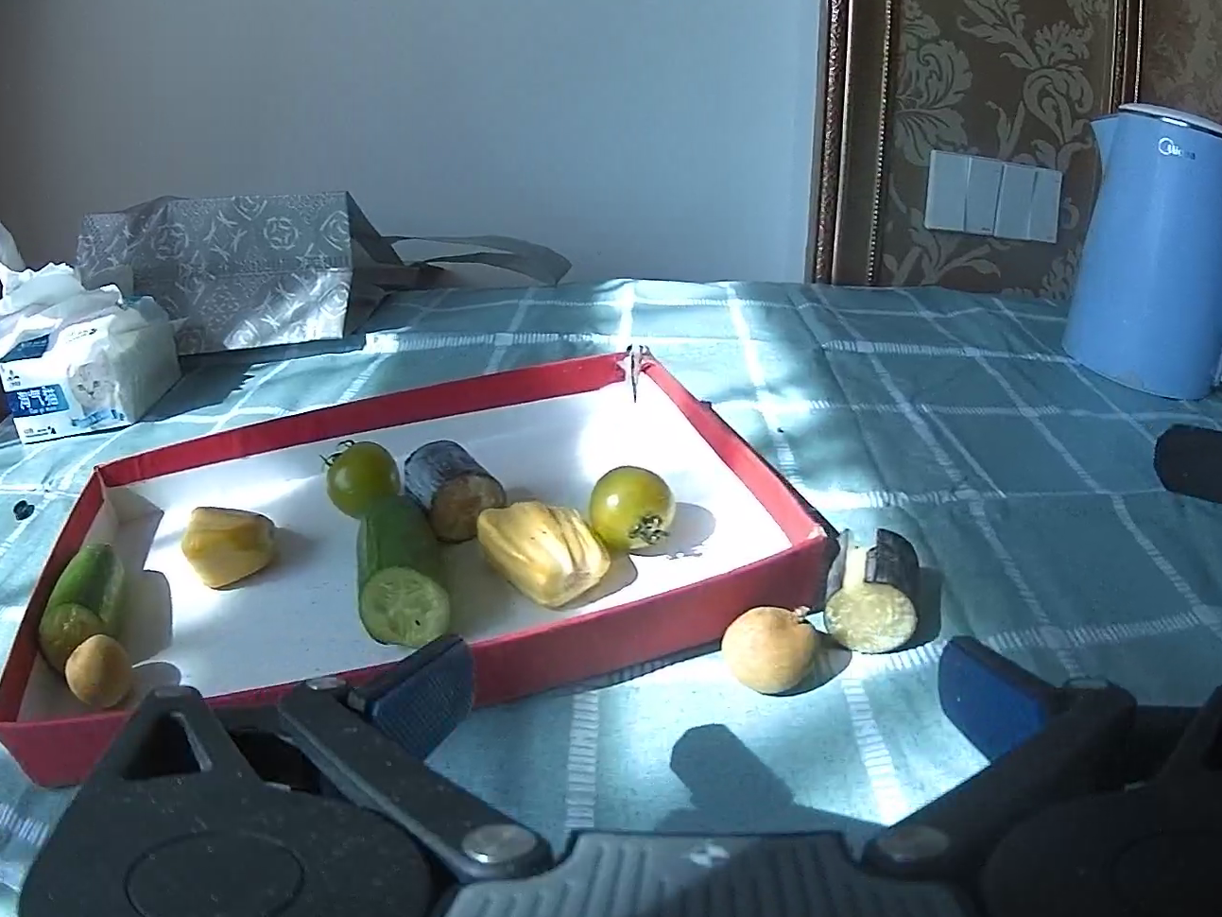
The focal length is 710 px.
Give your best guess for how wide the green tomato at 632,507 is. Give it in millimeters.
34 millimeters
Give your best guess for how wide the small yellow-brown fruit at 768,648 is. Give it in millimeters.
31 millimeters
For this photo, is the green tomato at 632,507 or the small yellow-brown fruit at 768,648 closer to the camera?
the small yellow-brown fruit
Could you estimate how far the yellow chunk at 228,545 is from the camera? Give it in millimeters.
241 millimeters
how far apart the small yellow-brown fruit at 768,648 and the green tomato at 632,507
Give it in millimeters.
86 millimeters
